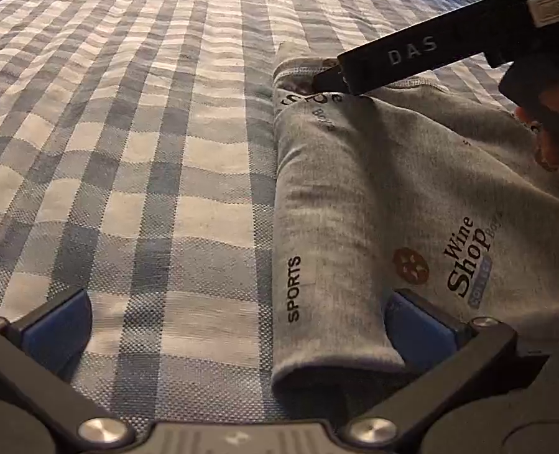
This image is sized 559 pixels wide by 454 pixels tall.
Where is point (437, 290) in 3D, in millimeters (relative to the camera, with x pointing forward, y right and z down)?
(177, 63, 26)

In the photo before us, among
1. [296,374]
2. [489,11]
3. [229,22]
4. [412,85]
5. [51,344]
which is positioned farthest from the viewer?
[229,22]

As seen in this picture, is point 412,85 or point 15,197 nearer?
point 15,197

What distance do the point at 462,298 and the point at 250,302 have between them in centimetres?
8.5

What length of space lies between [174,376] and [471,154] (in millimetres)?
178

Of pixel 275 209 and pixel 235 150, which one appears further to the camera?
pixel 235 150

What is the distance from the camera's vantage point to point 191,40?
0.339 metres

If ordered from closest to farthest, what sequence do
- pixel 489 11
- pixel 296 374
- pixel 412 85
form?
pixel 296 374 < pixel 489 11 < pixel 412 85

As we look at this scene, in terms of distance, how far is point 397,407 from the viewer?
71 mm

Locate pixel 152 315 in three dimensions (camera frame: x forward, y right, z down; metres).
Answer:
(0.152, -0.043, 0.031)

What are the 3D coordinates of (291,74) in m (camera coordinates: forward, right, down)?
(0.256, 0.008, -0.087)

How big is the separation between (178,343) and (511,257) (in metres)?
0.152

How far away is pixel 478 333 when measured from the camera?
0.095 meters

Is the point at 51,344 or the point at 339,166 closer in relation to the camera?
the point at 51,344

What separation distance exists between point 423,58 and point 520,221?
93 millimetres

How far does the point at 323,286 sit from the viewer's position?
0.511 ft

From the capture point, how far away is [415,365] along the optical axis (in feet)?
0.395

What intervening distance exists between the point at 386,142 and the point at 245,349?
12.4cm

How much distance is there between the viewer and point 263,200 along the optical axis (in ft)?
0.687

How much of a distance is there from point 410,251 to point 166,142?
131mm

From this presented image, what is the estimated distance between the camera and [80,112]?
23.3 cm

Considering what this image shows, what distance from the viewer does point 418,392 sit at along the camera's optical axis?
0.245ft

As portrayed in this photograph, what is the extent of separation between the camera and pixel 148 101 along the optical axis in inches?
10.04
